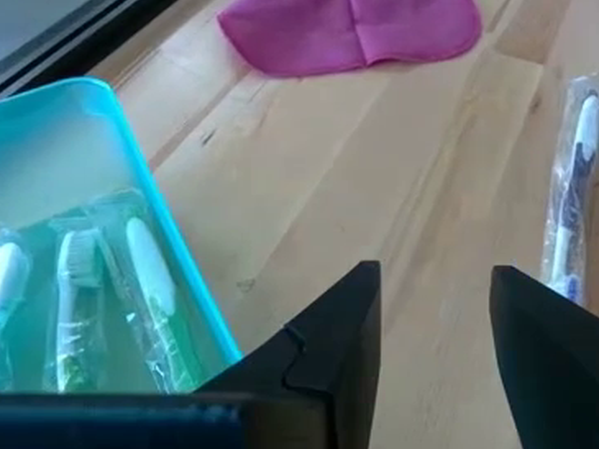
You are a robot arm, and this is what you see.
Check which of the spot at column 363, row 135 and the spot at column 511, row 254 is farther from the camera.
spot at column 363, row 135
What's the z-distance of the spot at column 137, row 354 from the camera? I need it in meters. Leave out the unit.
0.242
Which lies at a shorter distance from the camera: the spot at column 488, row 63 or the spot at column 343, row 174?
spot at column 343, row 174
Does the spot at column 566, row 199 fall at a range of less than 0.4 m from the camera? Return a boolean.
True
Tell me the distance from the viewpoint to the spot at column 355, row 313. I need it in meters. Leave out the unit.
0.082
